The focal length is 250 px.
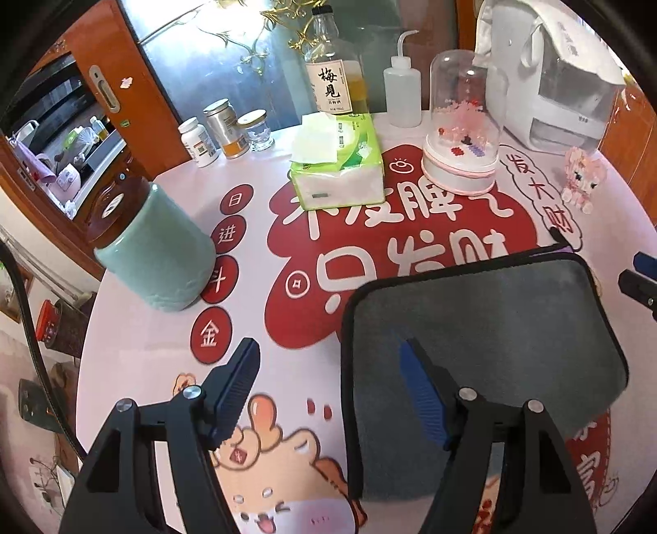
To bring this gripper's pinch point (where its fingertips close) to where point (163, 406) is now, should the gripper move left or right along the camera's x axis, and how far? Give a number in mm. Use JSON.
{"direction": "left", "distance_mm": 59}

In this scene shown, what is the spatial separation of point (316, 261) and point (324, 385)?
0.123 m

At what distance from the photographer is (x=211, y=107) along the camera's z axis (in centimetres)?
33.3

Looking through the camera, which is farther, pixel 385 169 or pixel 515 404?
pixel 385 169

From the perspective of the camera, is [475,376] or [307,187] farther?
[307,187]

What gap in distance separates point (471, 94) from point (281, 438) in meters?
0.371

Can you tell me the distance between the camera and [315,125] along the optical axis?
11.17 inches

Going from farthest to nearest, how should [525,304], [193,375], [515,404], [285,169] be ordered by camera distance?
[285,169] → [193,375] → [525,304] → [515,404]

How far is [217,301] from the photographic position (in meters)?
0.258

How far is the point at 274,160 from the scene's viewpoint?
37.5 cm

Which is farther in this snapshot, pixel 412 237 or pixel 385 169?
pixel 385 169

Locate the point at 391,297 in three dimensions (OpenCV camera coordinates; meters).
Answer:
(0.055, 0.016, 0.212)

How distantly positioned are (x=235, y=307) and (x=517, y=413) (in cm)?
25.0

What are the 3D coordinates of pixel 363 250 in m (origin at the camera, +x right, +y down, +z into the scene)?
(0.037, -0.028, 0.254)

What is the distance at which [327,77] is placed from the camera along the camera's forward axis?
28.5 cm

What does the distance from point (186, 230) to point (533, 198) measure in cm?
43.0

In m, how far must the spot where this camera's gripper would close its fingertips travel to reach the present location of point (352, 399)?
0.071

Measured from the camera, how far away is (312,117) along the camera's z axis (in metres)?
0.294

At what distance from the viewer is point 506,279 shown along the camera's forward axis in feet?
0.648

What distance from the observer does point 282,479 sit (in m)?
0.159

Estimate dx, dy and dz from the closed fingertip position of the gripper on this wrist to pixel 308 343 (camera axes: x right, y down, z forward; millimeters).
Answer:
(-16, 22, 87)

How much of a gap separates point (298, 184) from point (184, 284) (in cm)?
16.2

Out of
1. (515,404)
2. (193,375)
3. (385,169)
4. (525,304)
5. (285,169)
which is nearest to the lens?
(515,404)

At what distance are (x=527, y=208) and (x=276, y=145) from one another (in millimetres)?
414

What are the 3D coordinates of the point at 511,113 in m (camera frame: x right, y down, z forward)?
(0.322, -0.288, 0.280)

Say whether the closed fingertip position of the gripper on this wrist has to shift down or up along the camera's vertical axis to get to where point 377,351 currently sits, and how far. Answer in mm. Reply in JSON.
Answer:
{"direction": "down", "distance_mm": 22}

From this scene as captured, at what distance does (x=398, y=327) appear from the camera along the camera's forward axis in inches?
7.75
